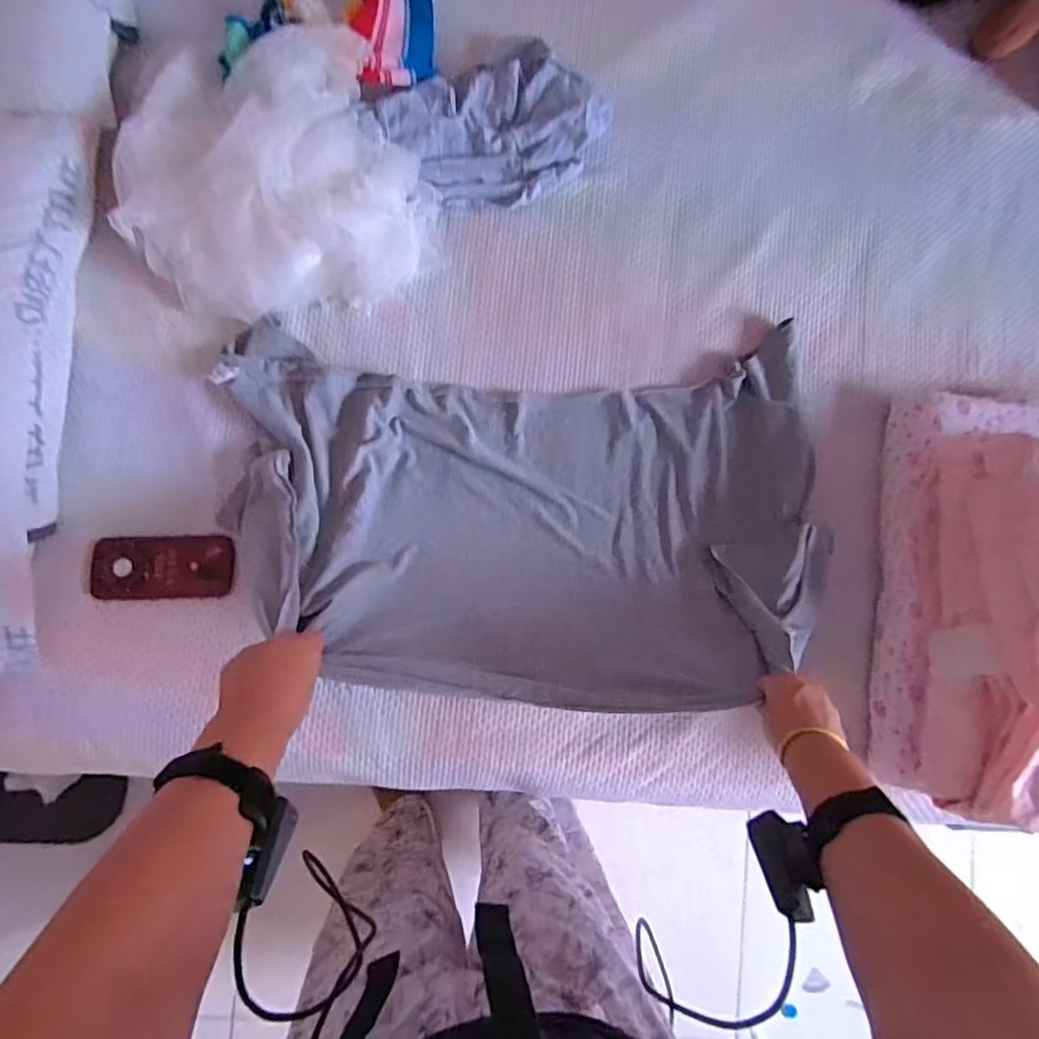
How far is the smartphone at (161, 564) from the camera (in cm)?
78.2
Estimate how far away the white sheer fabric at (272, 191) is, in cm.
78.6
